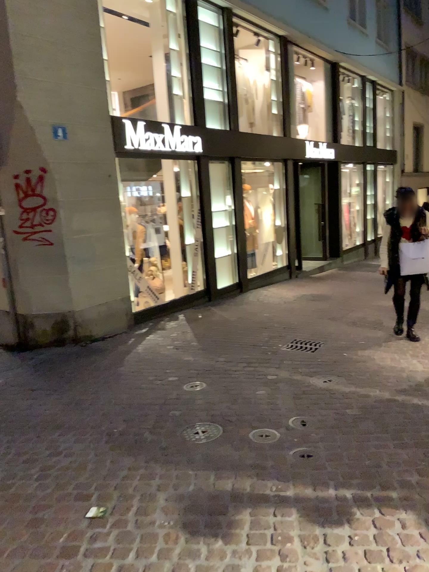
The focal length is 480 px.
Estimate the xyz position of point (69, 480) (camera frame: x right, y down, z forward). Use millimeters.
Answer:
(-821, 1142, 2709)

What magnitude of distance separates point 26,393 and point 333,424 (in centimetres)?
258

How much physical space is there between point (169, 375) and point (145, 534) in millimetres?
2283

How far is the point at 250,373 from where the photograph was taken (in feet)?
14.6

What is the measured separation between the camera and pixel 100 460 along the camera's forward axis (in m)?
2.92

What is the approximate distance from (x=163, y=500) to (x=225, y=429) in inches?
35.0

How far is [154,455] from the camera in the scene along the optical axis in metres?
2.95

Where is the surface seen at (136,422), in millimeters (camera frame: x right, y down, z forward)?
(-560, 1035, 3453)

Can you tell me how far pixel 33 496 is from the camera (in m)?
2.57

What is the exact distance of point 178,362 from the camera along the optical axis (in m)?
4.88

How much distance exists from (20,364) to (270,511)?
348 cm

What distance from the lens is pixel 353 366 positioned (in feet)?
14.5

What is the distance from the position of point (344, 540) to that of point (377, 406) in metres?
1.53

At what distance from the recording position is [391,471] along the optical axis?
102 inches

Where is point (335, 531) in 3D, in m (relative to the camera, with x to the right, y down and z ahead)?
(0.55, 1.13, 2.14)

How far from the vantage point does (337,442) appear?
9.78 feet

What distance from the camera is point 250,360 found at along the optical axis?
4.86 meters
